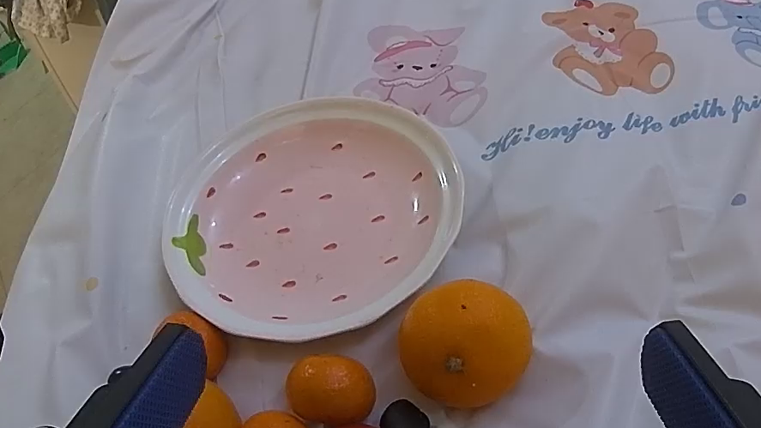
Looking at the large orange located at column 462, row 335, how wide is it (centimeters)? Answer in JSON.
Answer: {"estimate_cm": 6.2}
Which one is more distant from the lens: the large orange located at column 462, row 335 or the white printed cloth located at column 715, row 107? Answer in JSON.
Answer: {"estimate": "white printed cloth"}
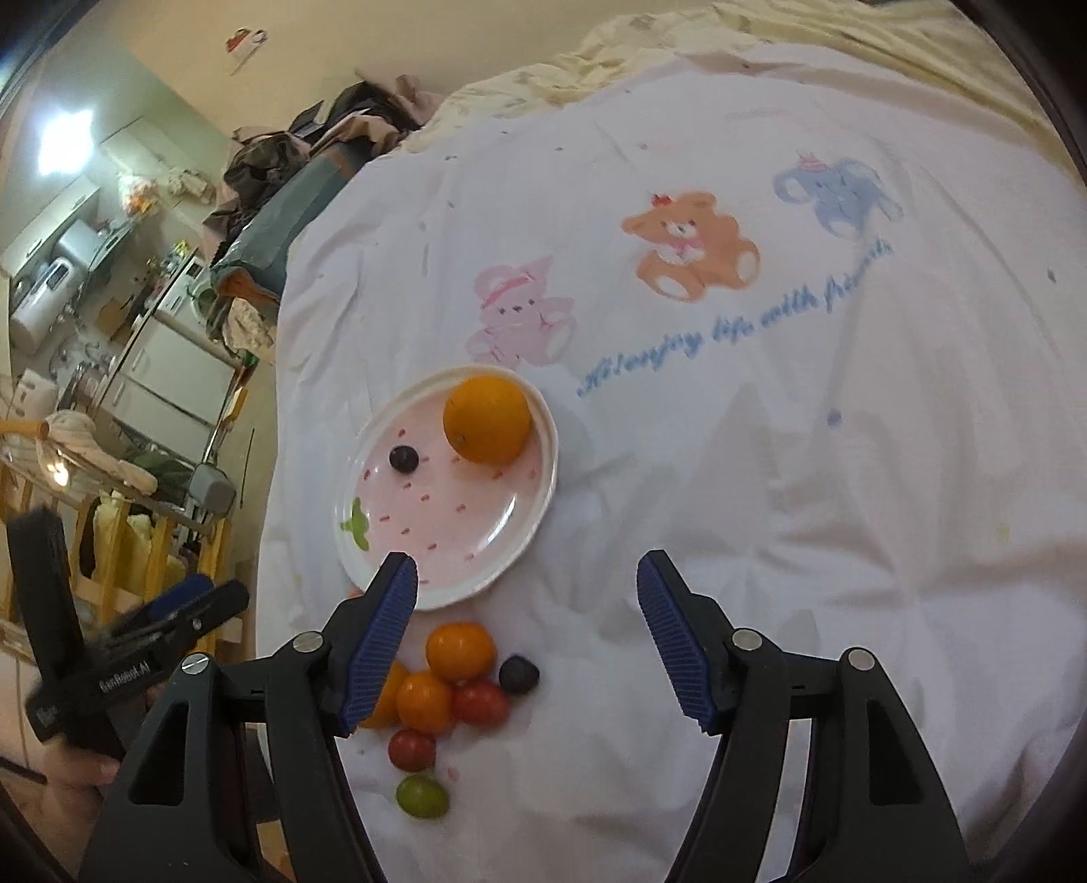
Looking at the orange located at column 484, row 418, how wide is it (centimeters)? Answer in JSON.
Answer: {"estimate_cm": 6.0}
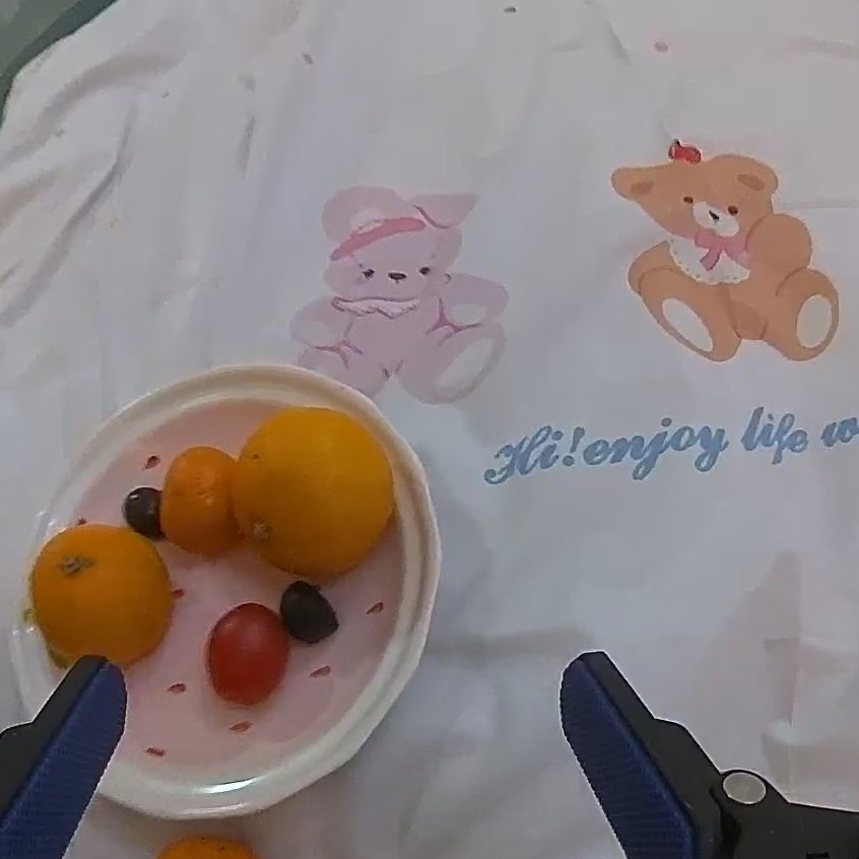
Looking at the red tomato located at column 246, row 654, how wide is it (centimeters)? Answer in JSON.
Answer: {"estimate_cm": 3.0}
